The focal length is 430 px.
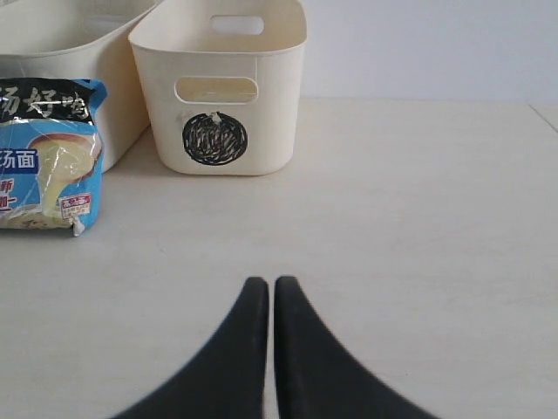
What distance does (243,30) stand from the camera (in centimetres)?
61.0

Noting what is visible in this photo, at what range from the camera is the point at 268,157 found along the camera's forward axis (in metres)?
0.470

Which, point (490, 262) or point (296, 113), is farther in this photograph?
point (296, 113)

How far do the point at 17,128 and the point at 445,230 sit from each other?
39.7 centimetres

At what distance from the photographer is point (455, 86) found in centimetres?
64.5

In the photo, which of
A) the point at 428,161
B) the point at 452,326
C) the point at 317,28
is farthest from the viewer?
the point at 317,28

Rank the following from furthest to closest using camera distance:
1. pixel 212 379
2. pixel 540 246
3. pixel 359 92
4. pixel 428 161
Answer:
1. pixel 359 92
2. pixel 428 161
3. pixel 540 246
4. pixel 212 379

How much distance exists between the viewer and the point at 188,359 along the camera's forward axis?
0.300 meters

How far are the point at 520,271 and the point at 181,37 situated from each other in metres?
0.488

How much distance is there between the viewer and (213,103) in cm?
42.1

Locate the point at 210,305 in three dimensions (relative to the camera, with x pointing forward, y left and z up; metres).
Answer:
(0.337, 0.053, -0.090)

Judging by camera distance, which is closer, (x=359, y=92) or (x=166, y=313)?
(x=166, y=313)

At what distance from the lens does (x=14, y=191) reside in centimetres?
38.0

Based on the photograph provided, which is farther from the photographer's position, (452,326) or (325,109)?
(325,109)

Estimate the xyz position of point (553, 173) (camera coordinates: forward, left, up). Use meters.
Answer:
(0.501, -0.318, 0.021)

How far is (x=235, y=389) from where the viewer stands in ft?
0.217

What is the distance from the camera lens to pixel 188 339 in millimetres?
313

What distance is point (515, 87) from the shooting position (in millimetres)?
640

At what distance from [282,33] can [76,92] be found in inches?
11.74

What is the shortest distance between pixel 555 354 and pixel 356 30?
0.459 metres

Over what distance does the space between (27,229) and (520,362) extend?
1.365 feet

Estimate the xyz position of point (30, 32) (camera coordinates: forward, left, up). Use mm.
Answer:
(576, 329, 211)

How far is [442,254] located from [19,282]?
1.184ft
